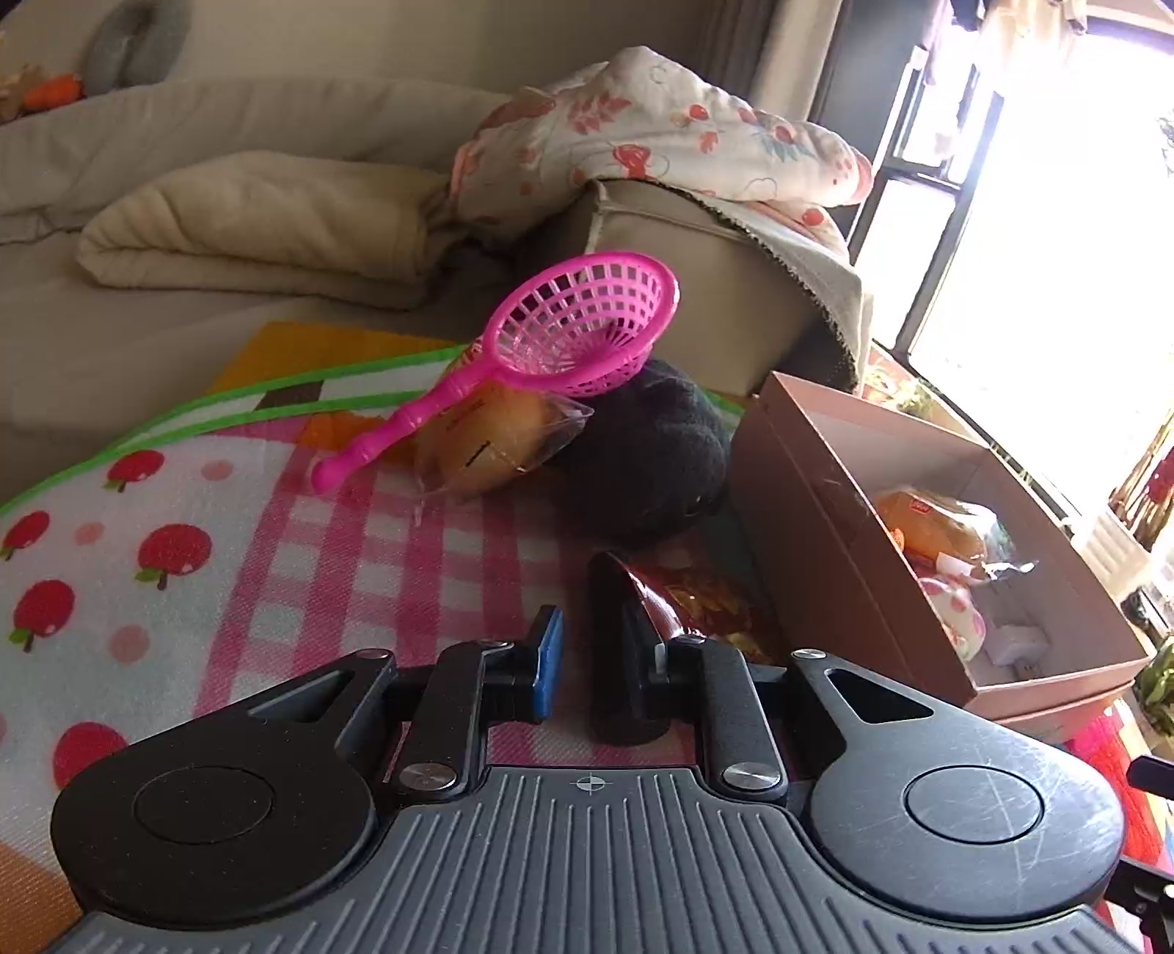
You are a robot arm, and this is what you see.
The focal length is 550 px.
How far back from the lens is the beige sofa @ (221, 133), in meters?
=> ~0.638 m
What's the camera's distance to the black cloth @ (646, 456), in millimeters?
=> ~204 mm
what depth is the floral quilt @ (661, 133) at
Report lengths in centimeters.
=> ~38.7 cm
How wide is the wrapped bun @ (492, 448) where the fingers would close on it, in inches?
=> ~1.5 in
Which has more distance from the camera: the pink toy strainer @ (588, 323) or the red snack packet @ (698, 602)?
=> the pink toy strainer
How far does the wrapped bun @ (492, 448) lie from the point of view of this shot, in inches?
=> ~8.0 in
